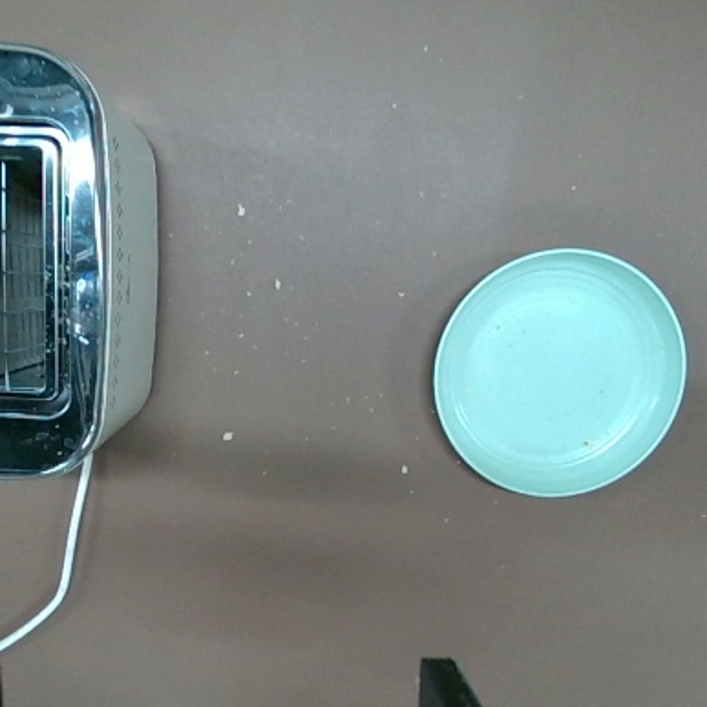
[request] Width across the mint-green plate, please. No need to be exact.
[reply] Close to 0.20 meters.
